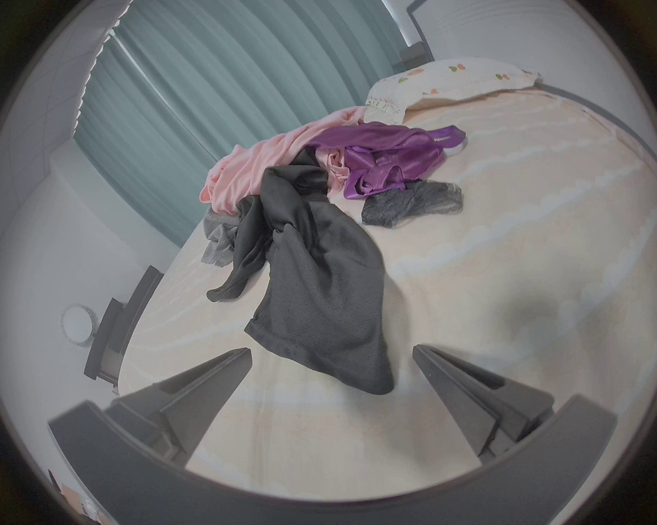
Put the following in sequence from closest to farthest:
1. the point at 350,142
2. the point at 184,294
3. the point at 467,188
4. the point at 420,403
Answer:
the point at 420,403 → the point at 467,188 → the point at 350,142 → the point at 184,294

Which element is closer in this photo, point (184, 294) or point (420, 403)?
point (420, 403)

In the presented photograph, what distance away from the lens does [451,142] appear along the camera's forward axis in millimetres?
163

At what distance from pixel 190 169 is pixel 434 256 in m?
2.024

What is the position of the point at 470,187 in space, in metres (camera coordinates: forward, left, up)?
(0.130, -0.133, 0.071)

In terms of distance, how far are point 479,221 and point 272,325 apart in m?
0.191

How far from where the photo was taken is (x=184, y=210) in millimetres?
1663

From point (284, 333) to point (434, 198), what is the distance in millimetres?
172

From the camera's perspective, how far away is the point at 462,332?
8.0 cm

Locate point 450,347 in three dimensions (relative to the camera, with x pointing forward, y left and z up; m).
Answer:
(0.079, -0.067, -0.046)

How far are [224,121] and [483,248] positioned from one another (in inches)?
66.32

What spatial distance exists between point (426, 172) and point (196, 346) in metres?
0.383

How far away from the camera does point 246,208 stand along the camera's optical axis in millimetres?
245

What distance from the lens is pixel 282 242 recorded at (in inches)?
7.04

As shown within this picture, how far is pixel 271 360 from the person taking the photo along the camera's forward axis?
13.4cm

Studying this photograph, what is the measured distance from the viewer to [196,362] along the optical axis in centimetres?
19.0

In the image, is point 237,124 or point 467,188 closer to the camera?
point 467,188

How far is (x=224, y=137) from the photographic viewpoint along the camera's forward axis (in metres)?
1.119

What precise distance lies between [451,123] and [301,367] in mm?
410

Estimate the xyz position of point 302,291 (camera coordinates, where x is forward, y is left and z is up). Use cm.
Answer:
(13.6, 2.0, -2.2)

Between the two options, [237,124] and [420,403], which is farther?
[237,124]

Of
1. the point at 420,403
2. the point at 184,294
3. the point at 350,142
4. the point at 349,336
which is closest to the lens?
the point at 420,403

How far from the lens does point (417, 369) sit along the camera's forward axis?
0.267 feet
